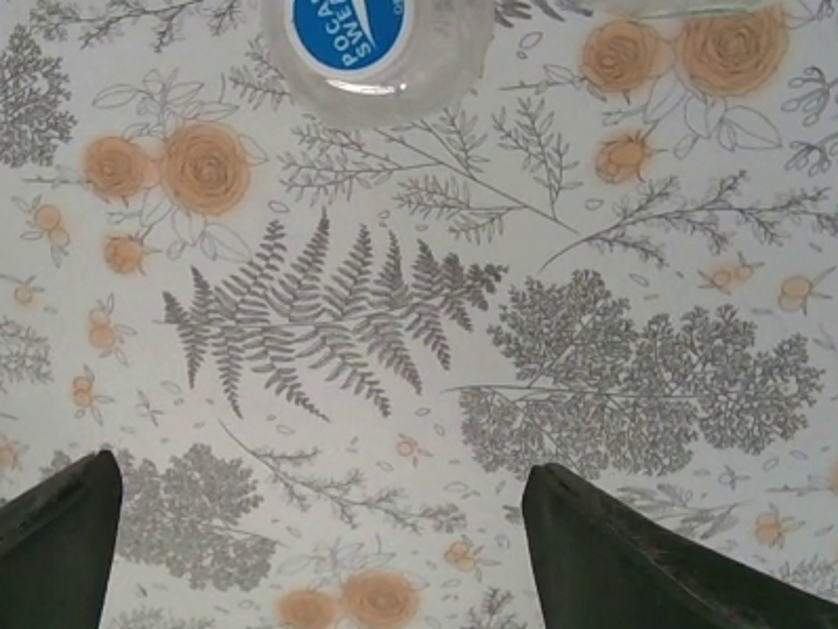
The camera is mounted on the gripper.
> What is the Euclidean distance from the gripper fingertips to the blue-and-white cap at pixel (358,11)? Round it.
approx. 4 in
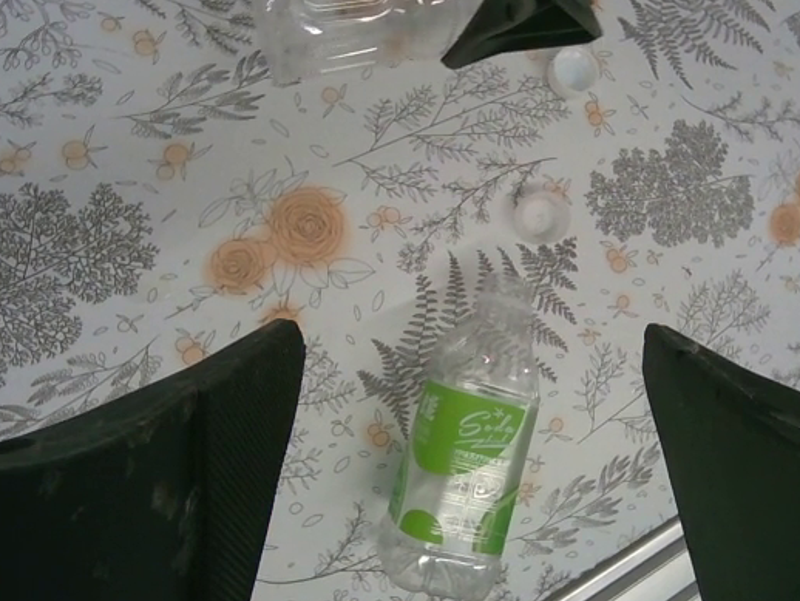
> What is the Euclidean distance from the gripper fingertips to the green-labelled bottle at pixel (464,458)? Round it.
approx. 6 in
